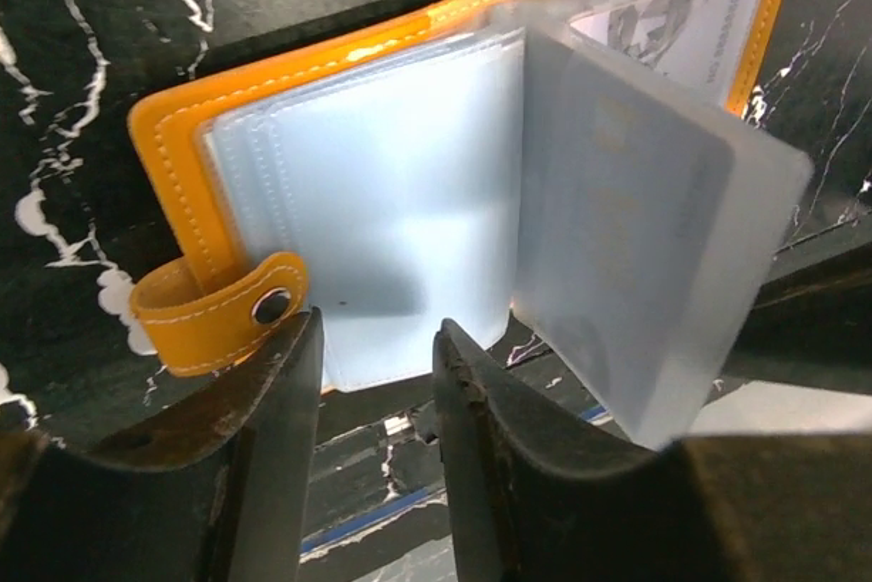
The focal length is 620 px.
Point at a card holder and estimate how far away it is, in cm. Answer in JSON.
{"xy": [454, 167], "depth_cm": 13.3}
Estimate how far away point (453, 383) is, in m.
0.100
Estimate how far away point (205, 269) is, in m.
0.127
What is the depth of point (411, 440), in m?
0.234
